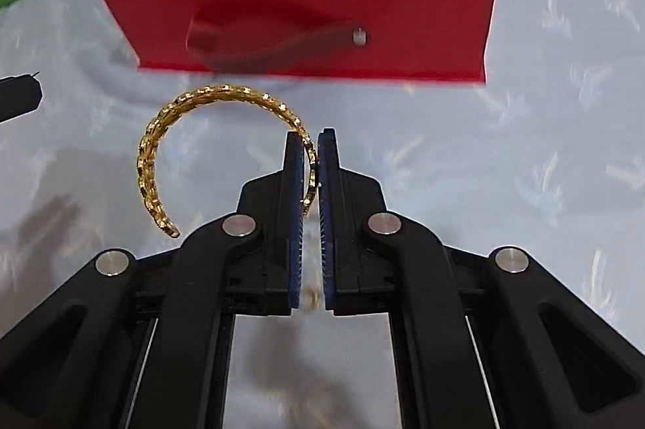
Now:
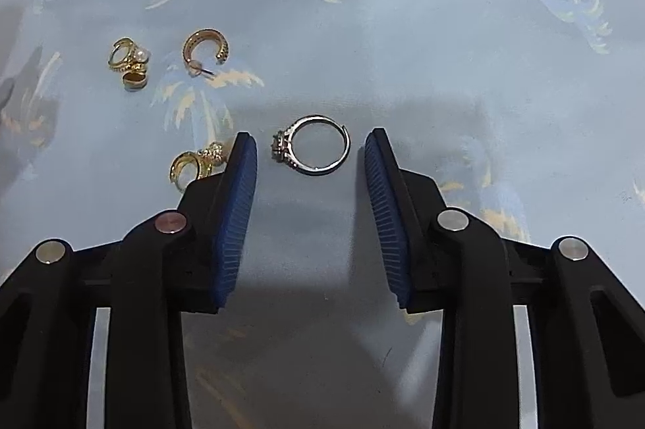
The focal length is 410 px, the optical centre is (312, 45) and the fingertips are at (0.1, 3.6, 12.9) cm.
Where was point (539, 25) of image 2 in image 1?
[515, 210]
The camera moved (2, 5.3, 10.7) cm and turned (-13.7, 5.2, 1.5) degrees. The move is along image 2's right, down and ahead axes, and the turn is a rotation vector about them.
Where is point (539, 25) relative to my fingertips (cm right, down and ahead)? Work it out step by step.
In image 1: (515, 210)
Lens distortion: too large to triangulate
Depth ≈ 14.5 cm
Right of the camera ≈ 9.0 cm
Down from the camera ≈ -0.8 cm
Offset = (right, down, depth) - fingertips = (9.0, -0.8, 14.5) - (0.1, 3.6, 12.9) = (8.9, -4.4, 1.6) cm
Is that point where the fingertips would close? no
